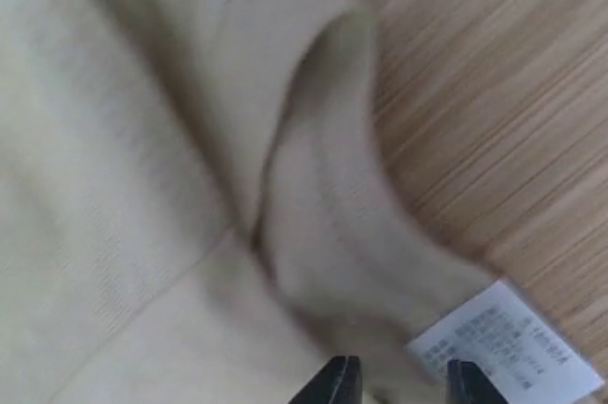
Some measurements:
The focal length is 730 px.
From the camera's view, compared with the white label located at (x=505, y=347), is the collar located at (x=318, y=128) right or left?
left
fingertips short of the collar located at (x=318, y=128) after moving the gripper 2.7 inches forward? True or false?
False
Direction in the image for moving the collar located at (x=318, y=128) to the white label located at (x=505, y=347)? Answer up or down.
down
